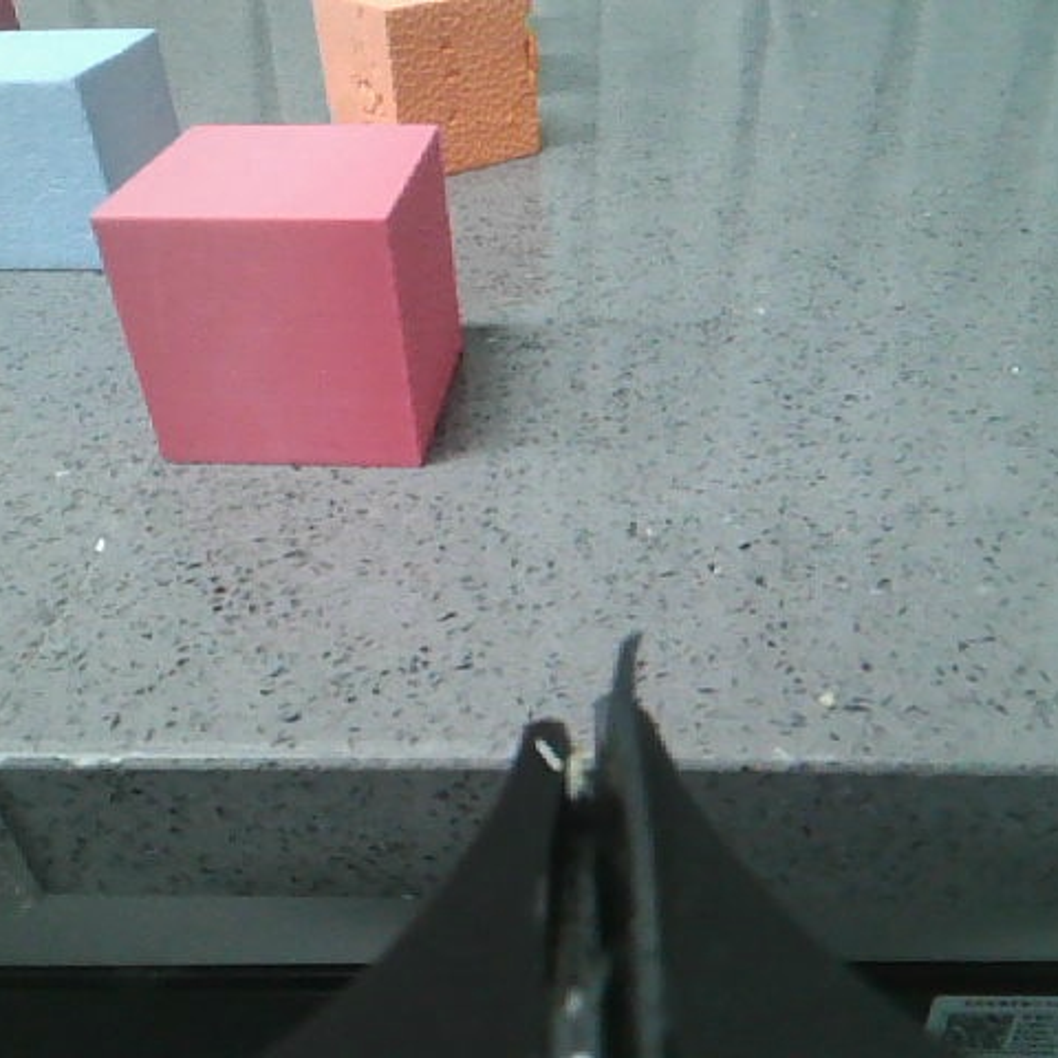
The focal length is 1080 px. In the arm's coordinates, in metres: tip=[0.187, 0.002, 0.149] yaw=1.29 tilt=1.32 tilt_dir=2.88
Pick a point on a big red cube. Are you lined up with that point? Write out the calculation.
Big red cube: at (285, 294)
Where the gripper would land if lowered straight down: (622, 1034)
Error right in the image: about -0.063 m
Error up in the image: about 0.135 m
Image right, in the arm's axes = (cos(yaw), sin(yaw)) = (cos(1.29), sin(1.29)) = (0.277, 0.961)
Image up, in the arm's axes = (-sin(yaw), cos(yaw)) = (-0.961, 0.277)
Move = error right * image right + error up * image up = -0.063 * (0.277, 0.961) + 0.135 * (-0.961, 0.277) = (-0.147, -0.023) m
Goal = tip + move = (0.187, 0.002) + (-0.147, -0.023) = (0.040, -0.021) m
Length of the move = sqrt((-0.147)^2 + (-0.023)^2) = 0.149 m
Lined up (within 0.02 m)? 0.149 >= 0.02, so no
